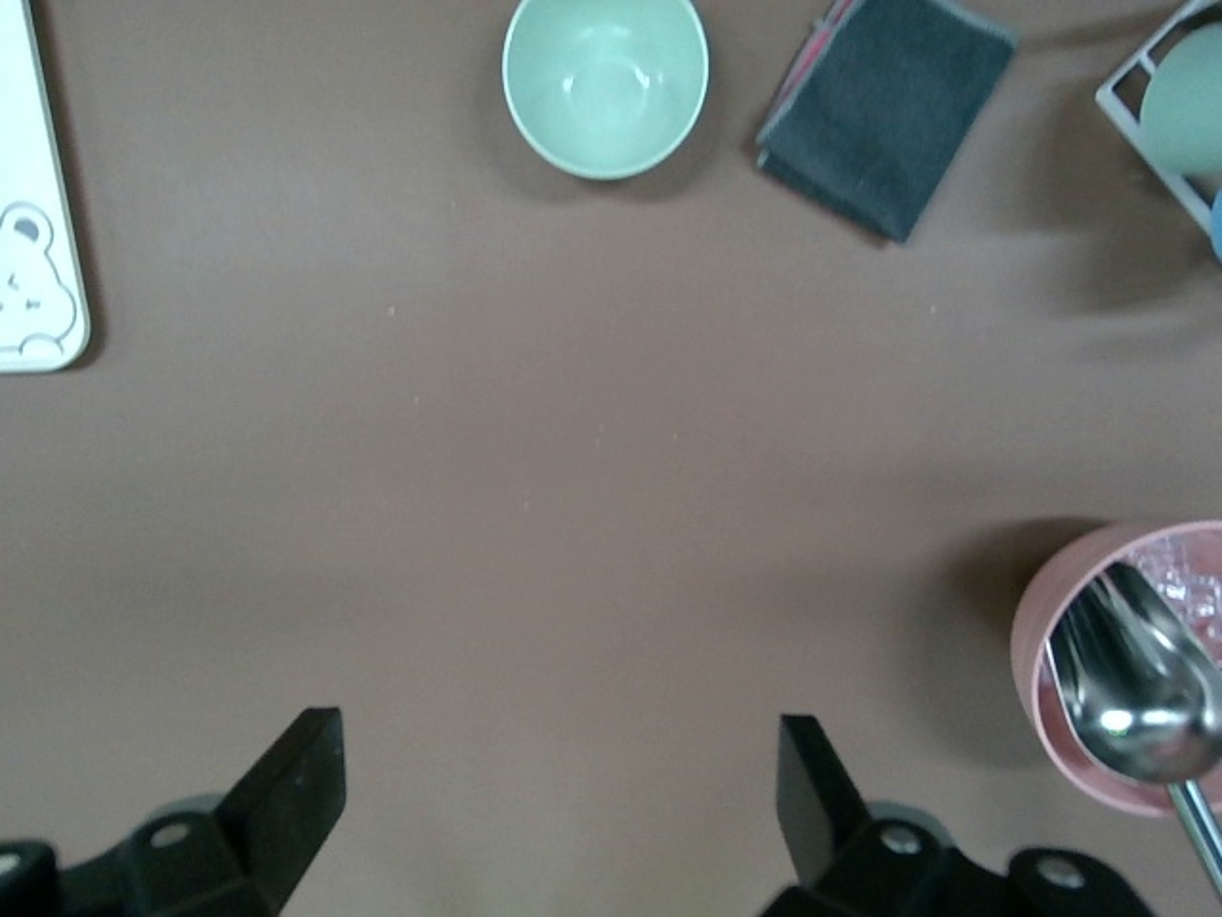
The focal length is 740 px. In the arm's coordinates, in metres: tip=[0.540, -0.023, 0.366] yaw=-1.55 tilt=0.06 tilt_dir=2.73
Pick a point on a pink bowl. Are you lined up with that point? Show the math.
Pink bowl: pixel (1079, 562)
Where the gripper would land: (608, 457)
Gap right in the picture ≈ 0.296 m
Gap up in the picture ≈ -0.057 m
Picture right, in the arm's axes = (cos(yaw), sin(yaw)) = (cos(-1.55), sin(-1.55)) = (0.021, -1.000)
Picture up, in the arm's axes = (-sin(yaw), cos(yaw)) = (1.000, 0.021)
Move = gap right × picture right + gap up × picture up = 0.296 × (0.021, -1.000) + (-0.057) × (1.000, 0.021) = (-0.051, -0.297) m
Goal = tip + move = (0.540, -0.023) + (-0.051, -0.297) = (0.489, -0.320) m
Length of the move = √((-0.051)² + (-0.297)²) = 0.301 m
Lined up (within 0.02 m)? 0.301 ≥ 0.02, so no
